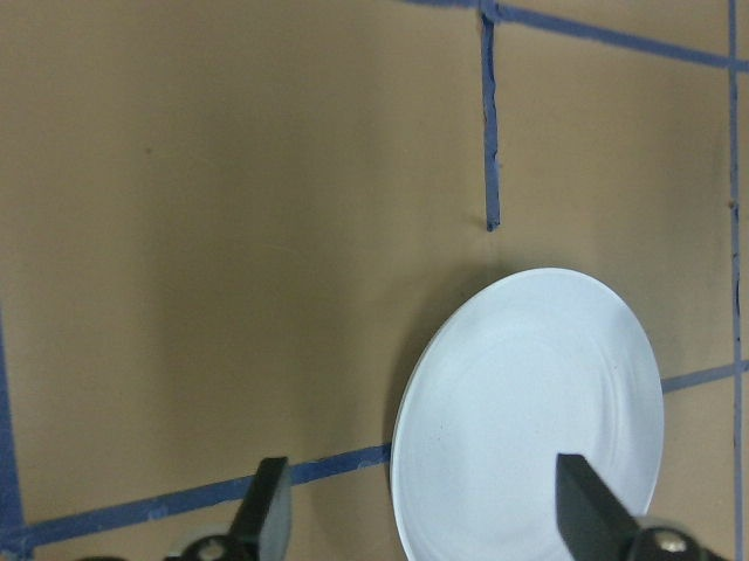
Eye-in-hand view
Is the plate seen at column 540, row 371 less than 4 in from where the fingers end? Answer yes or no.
no

